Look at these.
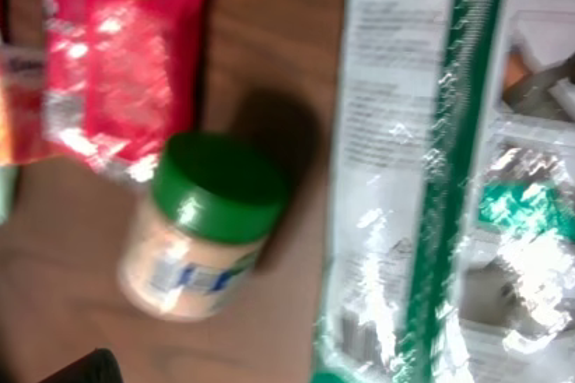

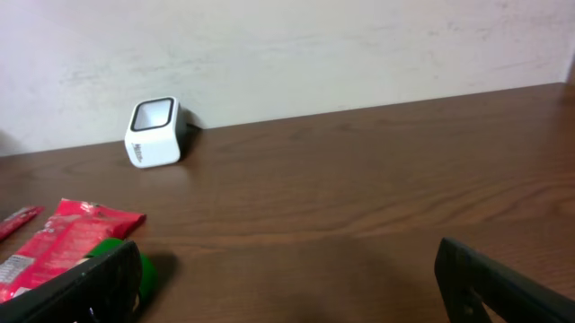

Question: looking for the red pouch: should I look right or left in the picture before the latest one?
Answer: Left.

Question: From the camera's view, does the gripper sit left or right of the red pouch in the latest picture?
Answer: Right.

